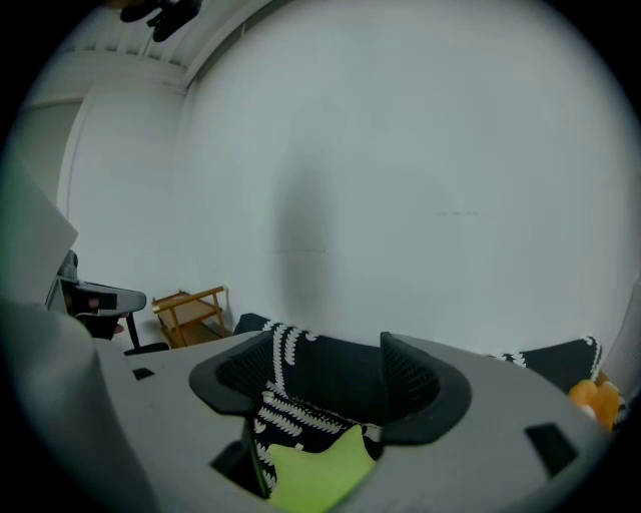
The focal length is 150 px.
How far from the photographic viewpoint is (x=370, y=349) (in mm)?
403

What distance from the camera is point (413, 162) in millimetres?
278

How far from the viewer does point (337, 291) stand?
17.17 inches

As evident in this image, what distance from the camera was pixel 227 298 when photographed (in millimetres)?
767

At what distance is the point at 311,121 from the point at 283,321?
699mm

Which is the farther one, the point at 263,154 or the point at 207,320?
the point at 207,320

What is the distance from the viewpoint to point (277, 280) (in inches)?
21.35

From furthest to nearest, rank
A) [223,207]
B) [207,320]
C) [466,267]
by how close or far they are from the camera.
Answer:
1. [207,320]
2. [223,207]
3. [466,267]

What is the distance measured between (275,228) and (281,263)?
11.9 cm

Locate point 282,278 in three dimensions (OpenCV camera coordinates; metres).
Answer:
(-0.154, 0.069, 0.528)

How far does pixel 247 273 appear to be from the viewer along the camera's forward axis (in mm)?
621

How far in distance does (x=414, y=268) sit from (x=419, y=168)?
226 mm

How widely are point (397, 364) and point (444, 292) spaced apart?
336 millimetres

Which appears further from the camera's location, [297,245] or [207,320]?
[207,320]

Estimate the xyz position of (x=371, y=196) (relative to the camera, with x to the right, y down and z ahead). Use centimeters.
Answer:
(10.7, -14.7, 33.9)

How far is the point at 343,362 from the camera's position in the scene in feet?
1.325

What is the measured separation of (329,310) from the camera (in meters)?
0.463

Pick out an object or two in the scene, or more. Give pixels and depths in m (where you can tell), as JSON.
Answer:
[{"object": "star pillow", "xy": [315, 472]}, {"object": "sofa", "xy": [321, 366], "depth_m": 0.429}]
